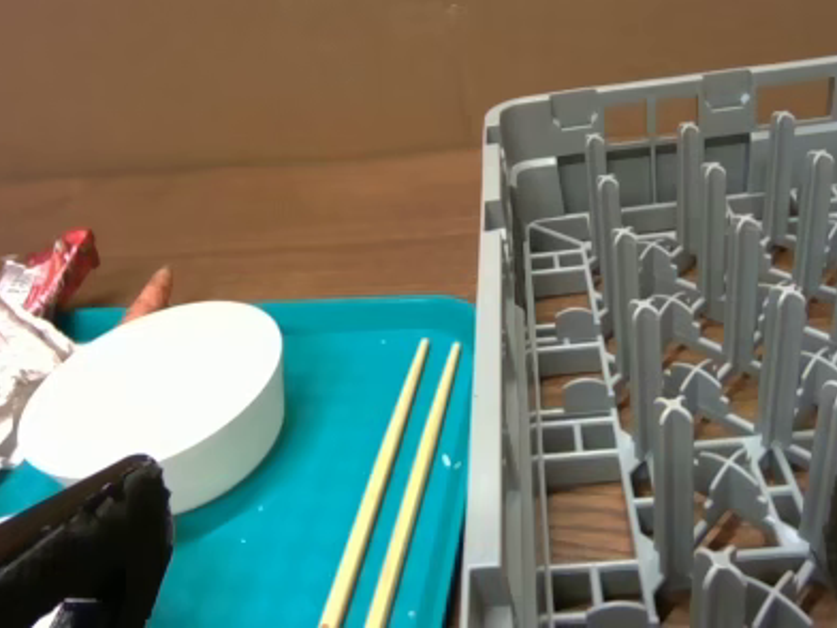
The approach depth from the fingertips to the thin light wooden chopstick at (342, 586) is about 115 millimetres.
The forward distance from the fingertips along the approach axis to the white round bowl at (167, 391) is 207 millimetres.
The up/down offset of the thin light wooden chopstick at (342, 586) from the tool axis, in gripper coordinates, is 161 millimetres down.
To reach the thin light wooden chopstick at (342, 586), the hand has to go left.
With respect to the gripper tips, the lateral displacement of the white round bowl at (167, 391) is 164 millimetres to the left.
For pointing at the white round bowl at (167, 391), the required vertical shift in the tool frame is down.
